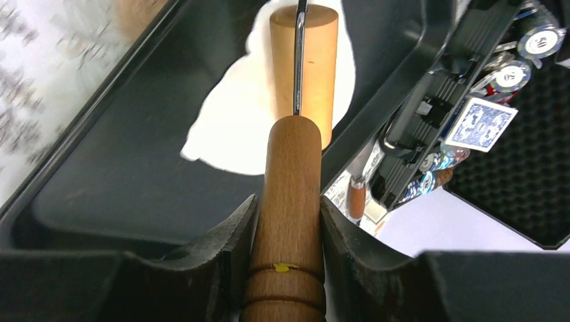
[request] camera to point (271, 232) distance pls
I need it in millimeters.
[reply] 106 mm.
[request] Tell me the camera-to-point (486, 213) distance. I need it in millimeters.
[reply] 536 mm.
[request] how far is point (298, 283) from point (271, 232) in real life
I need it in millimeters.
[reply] 21 mm.
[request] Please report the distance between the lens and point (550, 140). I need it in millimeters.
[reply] 460 mm.
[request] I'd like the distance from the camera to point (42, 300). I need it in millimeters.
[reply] 31 mm.
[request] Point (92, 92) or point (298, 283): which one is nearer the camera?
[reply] Point (298, 283).
